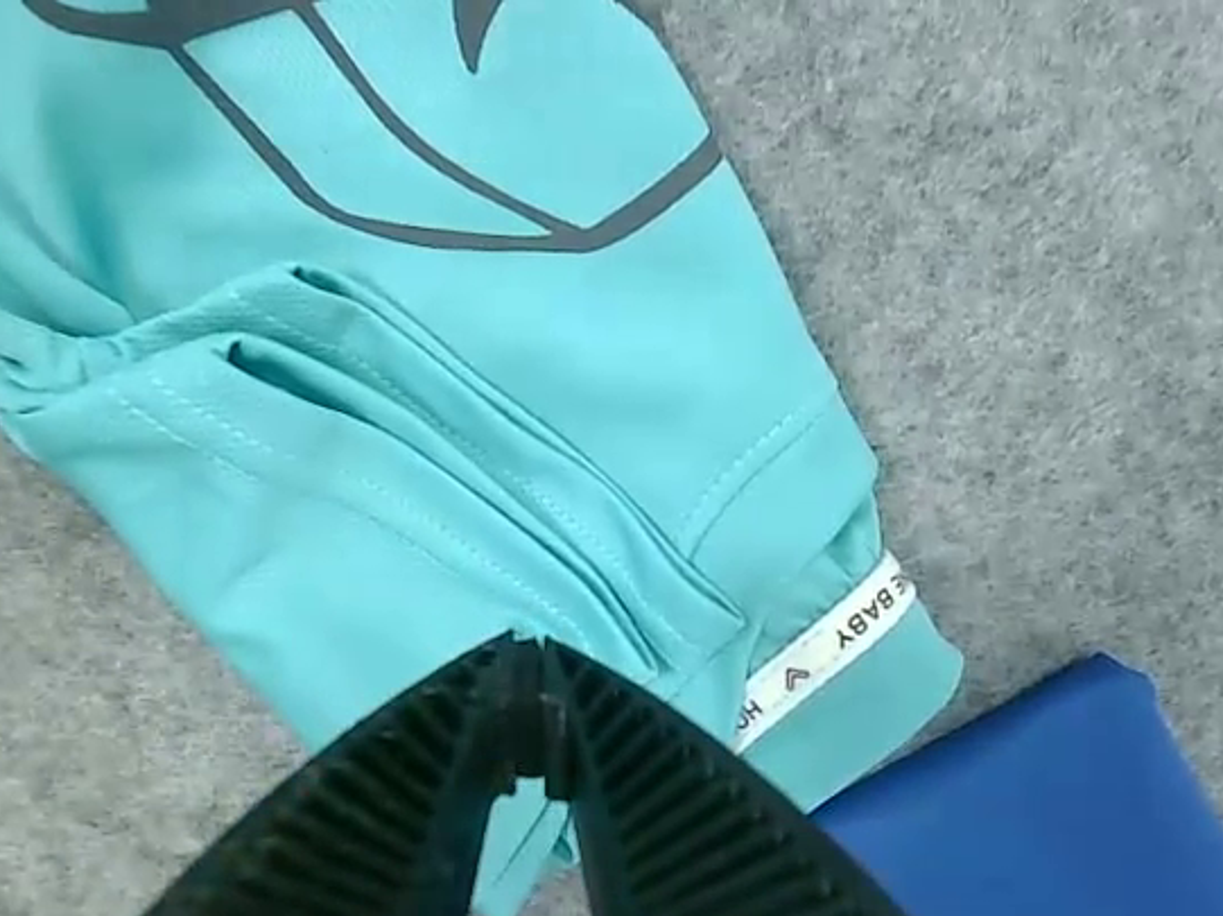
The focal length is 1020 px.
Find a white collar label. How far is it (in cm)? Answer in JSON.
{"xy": [821, 657], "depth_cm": 18.7}
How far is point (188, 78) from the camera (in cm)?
17.2
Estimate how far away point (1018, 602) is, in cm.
22.3
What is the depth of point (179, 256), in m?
0.181
